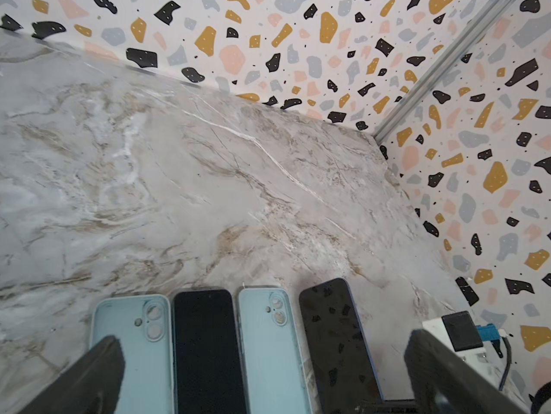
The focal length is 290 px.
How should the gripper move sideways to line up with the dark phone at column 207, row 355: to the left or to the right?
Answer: Left.
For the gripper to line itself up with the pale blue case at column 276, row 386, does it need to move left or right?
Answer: Right.
